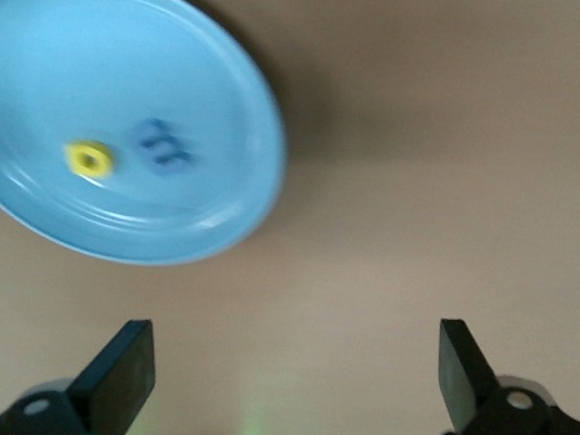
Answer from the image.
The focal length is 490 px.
**What forward advance puts the fingertips level with the blue plate near (104, 110) (inches)? Round it. Reply in plain English.**
It's 5 inches.

**Please say whether the blue plate near (104, 110) lies to the right of the robot's hand.**
no

**How far is the blue plate near (104, 110) from the tool's pointing line, up or down, in the wrist camera image (inches)? Round it. Reply in plain English.**
Nudge it 3 inches up.

